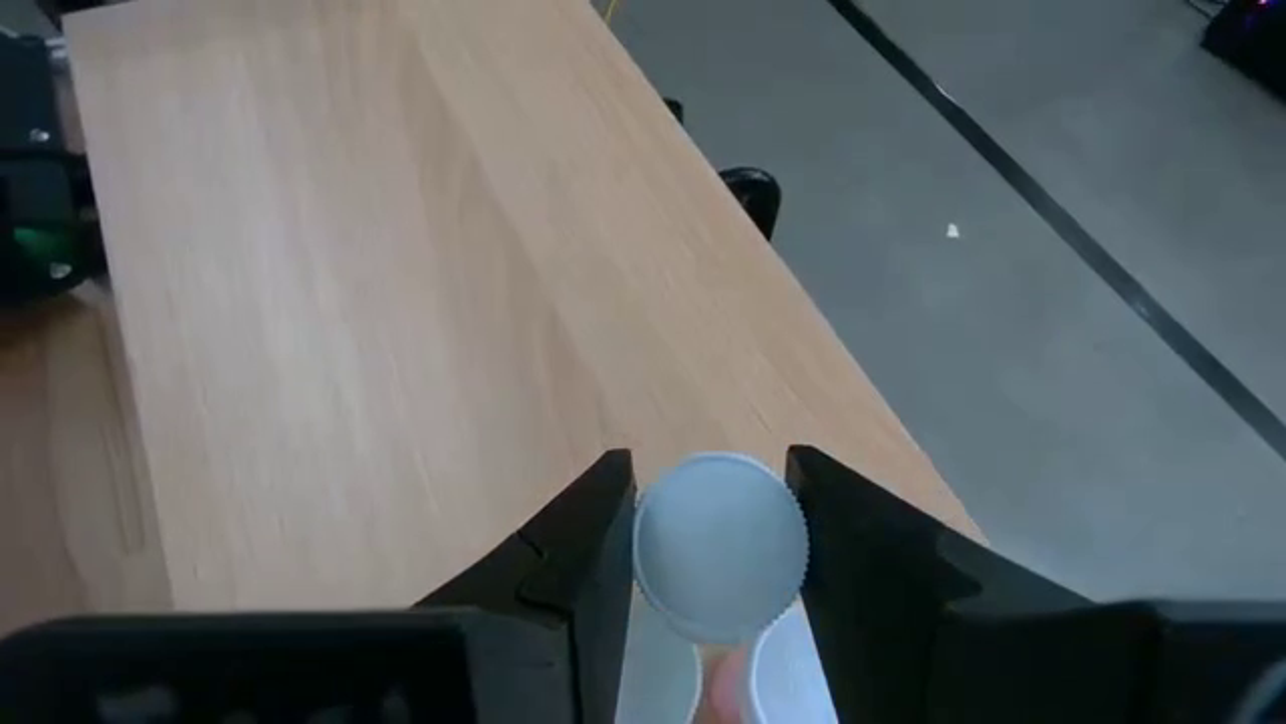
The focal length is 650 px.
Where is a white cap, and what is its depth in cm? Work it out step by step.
Pixel: (720, 533)
Edges: (653, 606), (784, 487)
Apparent size = sqrt((784 - 653)^2 + (606 - 487)^2) = 177 px
Actual size ≈ 2.4 cm
Depth = focal length * actual size / apparent size = 650 * 2.4 / 177 = 8.8 cm
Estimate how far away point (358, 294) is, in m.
0.199
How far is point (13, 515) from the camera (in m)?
0.297
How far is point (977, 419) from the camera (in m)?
1.301
